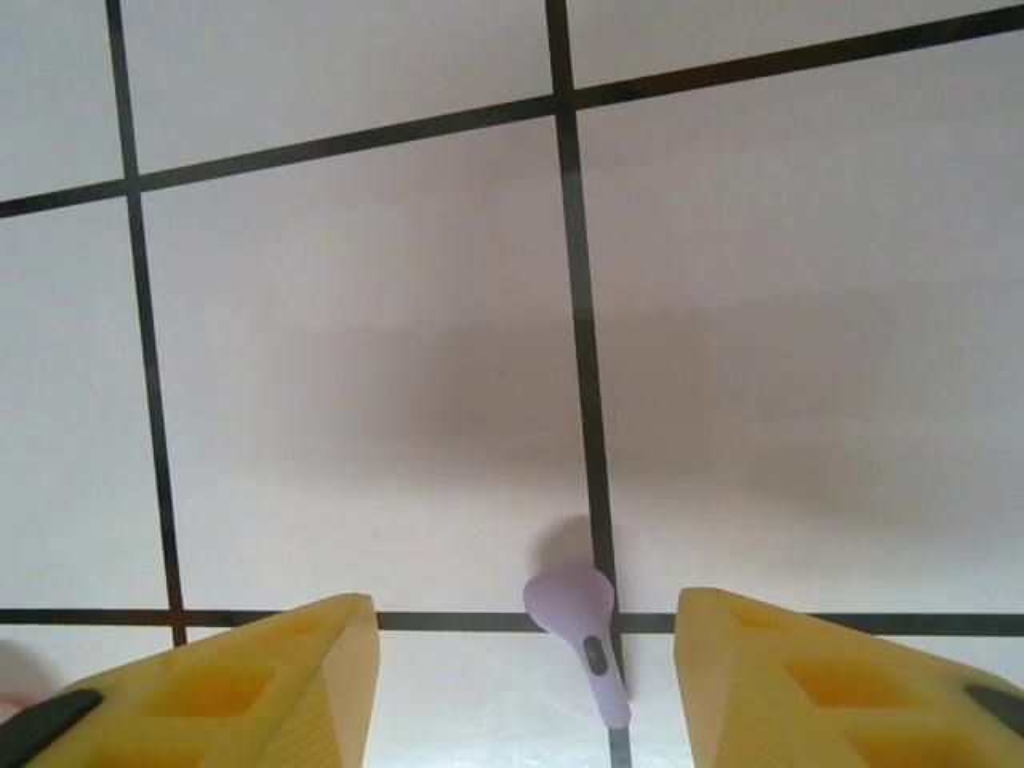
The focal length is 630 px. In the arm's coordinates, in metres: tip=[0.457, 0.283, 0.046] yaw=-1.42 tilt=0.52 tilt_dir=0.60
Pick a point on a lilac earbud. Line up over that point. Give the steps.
Lilac earbud: at (570, 600)
Spot straight below the gripper: (562, 567)
Gap right in the image ~ 0.002 m
Gap up in the image ~ -0.005 m
Image right, in the arm's axes = (cos(yaw), sin(yaw)) = (cos(-1.42), sin(-1.42)) = (0.150, -0.989)
Image up, in the arm's axes = (-sin(yaw), cos(yaw)) = (0.989, 0.150)
Move = gap right * image right + gap up * image up = 0.002 * (0.150, -0.989) + (-0.005) * (0.989, 0.150) = (-0.005, -0.003) m
Goal = tip + move = (0.457, 0.283) + (-0.005, -0.003) = (0.452, 0.280) m
Distance to move = sqrt((-0.005)**2 + (-0.003)**2) = 0.006 m
Already lined up (within 0.02 m)? 0.006 < 0.02, so yes
